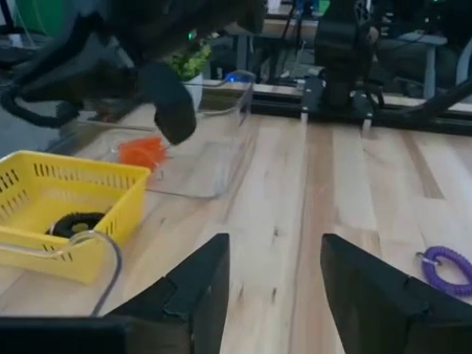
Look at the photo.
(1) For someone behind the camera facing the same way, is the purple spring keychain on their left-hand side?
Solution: No
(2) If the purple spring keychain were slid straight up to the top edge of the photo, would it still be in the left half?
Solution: No
